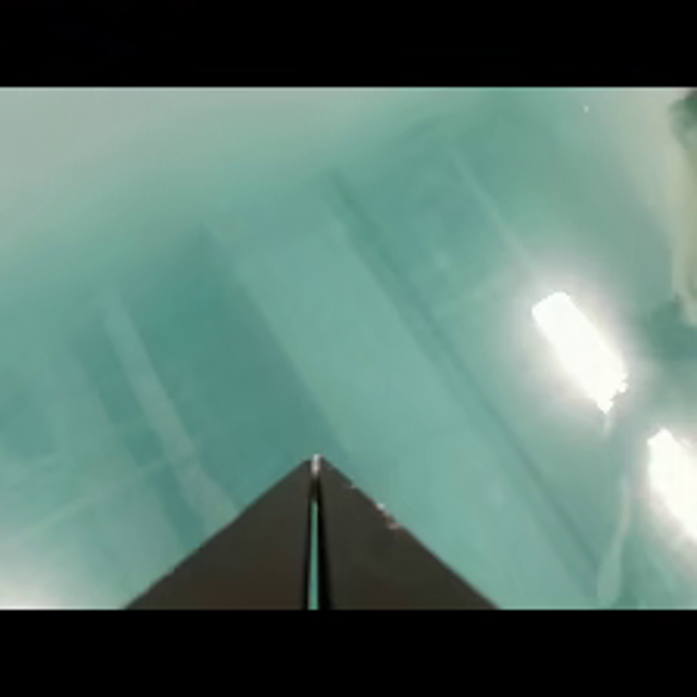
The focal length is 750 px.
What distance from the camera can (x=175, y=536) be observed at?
0.47 m

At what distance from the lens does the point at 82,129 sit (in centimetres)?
56.6

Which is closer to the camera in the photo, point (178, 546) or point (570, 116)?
point (178, 546)

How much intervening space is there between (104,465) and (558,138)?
464mm

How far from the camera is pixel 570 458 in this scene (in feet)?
1.75

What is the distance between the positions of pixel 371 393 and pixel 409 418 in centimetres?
3.1

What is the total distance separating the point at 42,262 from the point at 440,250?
29.5 cm

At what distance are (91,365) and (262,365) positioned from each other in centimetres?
11.5

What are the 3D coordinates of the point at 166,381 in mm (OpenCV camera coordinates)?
(-107, 14, 507)

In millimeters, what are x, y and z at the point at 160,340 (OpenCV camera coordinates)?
(-114, -14, 517)

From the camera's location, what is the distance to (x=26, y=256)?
0.52m

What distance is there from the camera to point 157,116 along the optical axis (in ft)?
1.91

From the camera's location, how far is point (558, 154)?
641 millimetres

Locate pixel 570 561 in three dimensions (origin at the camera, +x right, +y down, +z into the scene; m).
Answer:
(0.166, 0.136, 0.505)

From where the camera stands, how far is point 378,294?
1.856ft

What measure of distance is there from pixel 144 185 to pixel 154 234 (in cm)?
4.3

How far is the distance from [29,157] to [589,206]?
1.462ft

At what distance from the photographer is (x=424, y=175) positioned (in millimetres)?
607

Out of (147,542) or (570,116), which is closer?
(147,542)

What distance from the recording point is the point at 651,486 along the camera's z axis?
0.54 meters
